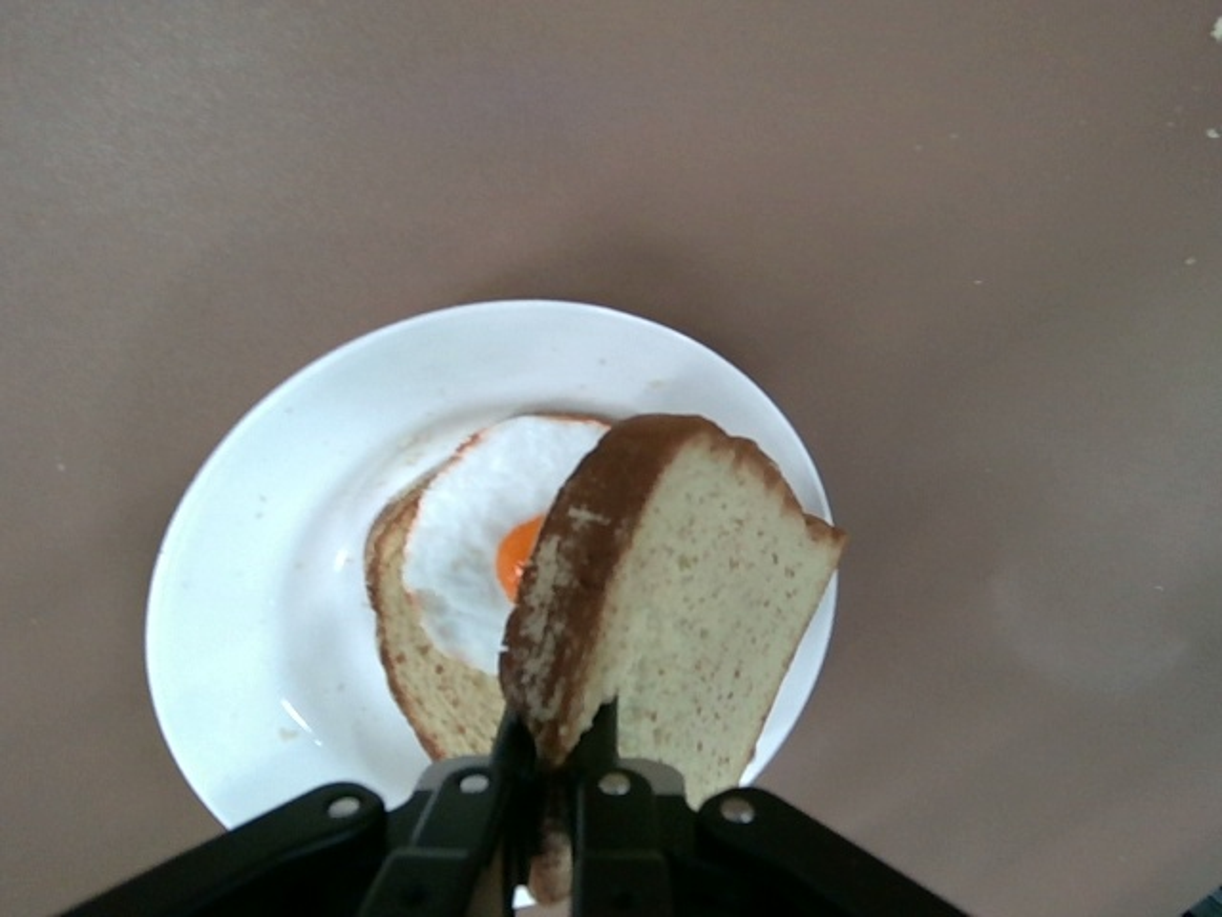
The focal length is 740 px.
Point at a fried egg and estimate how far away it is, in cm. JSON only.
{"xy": [482, 511], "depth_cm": 22.1}
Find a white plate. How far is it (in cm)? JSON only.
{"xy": [273, 705], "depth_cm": 23.7}
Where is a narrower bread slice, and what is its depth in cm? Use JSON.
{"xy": [680, 568], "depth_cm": 14.8}
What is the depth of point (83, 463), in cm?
22.2
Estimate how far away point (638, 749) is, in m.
0.15
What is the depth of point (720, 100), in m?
0.24
